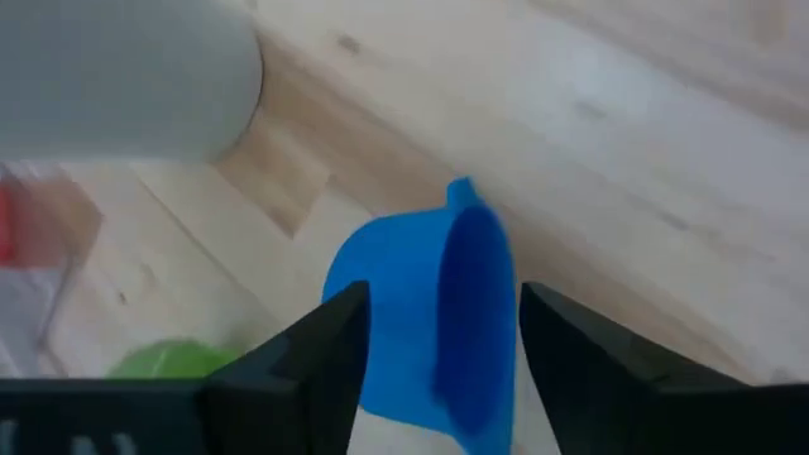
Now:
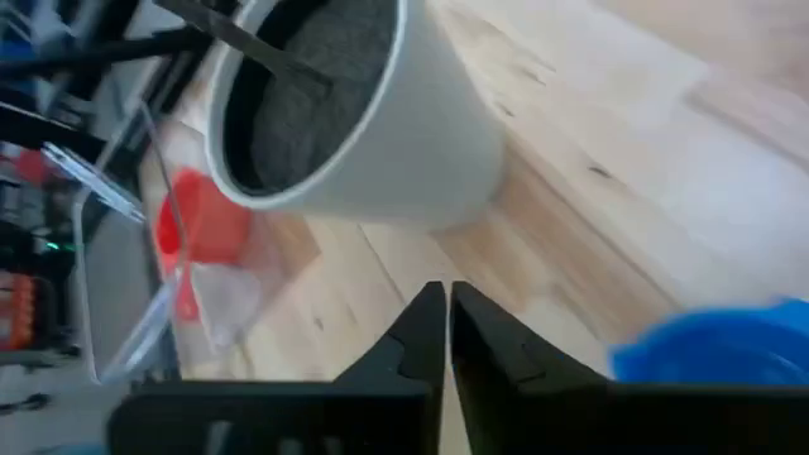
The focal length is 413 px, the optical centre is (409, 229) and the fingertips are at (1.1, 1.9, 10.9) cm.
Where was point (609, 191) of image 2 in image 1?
[360, 61]
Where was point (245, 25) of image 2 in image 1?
out of view
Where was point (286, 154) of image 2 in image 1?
out of view
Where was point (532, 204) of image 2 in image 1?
[294, 96]
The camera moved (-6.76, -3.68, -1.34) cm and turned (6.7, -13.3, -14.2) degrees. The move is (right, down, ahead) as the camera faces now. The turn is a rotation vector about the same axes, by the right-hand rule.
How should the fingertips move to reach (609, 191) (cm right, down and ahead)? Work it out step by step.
In image 1: (360, 61)
Lens distortion: small
Without the rotation = (360, 61) rotated by (-6.7, 13.3, 14.2) degrees = (491, 118)
Parallax in x = 491 − 609 = -118 px
Pixels from centre = 491 − 409 = 82 px
Depth = (focal length × move right − pixels from centre × move ahead) / parallax = (413 × (-6.76) − 82 × (-1.34)) / (-118) = (-2791.88 − (-109.88)) / (-118) = -2682 / (-118) = 22.7 cm
Right of the camera = (x − centre x) × depth / focal length = (609 − 409) × 22.7 / 413 = 11.0 cm
Down from the camera = (y − centre y) × depth / focal length = (191 − 229) × 22.7 / 413 = -2.1 cm
From the fingertips = (right, down, depth) − fingertips = (11.0, -2.1, 22.7) − (1.1, 1.9, 10.9) = (9.9, -4.0, 11.8) cm
Is that point where the fingertips would close? no
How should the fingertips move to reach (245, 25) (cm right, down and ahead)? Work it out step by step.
In image 1: out of view, so can't triangulate
Estimated depth ≈ 22.3 cm
Right of the camera = (x − centre x) × depth / focal length = (245 − 409) × 22.3 / 413 = -8.9 cm
Down from the camera = (y − centre y) × depth / focal length = (25 − 229) × 22.3 / 413 = -11.0 cm
From the fingertips = (right, down, depth) − fingertips = (-8.9, -11.0, 22.3) − (1.1, 1.9, 10.9) = (-10.0, -12.9, 11.4) cm
Is that point where the fingertips would close? no
